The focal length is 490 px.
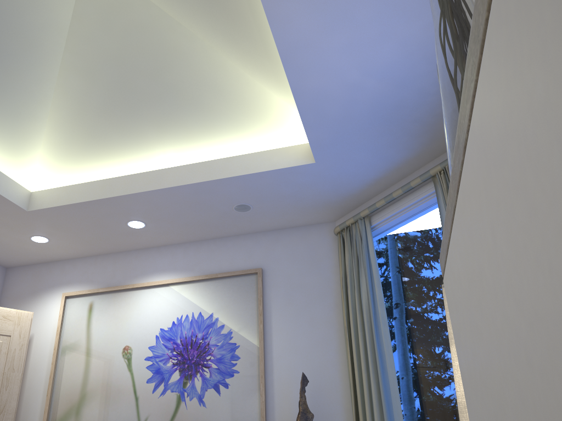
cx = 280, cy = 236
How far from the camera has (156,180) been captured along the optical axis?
3.14 m

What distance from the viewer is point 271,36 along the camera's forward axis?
8.02ft

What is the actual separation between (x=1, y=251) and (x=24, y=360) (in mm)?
899

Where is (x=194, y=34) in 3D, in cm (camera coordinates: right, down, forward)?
(-49, -116, 278)

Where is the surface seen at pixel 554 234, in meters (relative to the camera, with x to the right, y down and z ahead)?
(0.11, 0.00, 0.19)

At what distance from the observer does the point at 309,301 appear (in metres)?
3.44

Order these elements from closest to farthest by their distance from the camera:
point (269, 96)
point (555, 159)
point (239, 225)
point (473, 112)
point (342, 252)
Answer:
point (555, 159) < point (473, 112) < point (269, 96) < point (342, 252) < point (239, 225)

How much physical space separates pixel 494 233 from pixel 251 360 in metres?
3.20

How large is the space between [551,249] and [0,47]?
3.18 meters

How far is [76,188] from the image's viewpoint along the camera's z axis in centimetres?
328

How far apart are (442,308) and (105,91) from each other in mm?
2413

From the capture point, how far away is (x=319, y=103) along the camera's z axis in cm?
241

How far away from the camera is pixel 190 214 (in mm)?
3434

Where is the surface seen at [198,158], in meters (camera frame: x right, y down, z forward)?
(-0.55, -0.52, 3.23)

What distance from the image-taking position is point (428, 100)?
2424 mm

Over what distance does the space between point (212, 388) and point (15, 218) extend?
5.95 ft

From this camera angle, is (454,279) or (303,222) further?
(303,222)

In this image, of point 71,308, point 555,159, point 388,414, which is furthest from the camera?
point 71,308

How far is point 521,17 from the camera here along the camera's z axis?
0.20 metres

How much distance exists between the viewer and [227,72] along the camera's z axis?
2887 mm

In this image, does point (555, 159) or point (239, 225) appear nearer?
point (555, 159)

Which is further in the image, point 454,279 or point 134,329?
point 134,329

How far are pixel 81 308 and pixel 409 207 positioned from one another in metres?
2.64
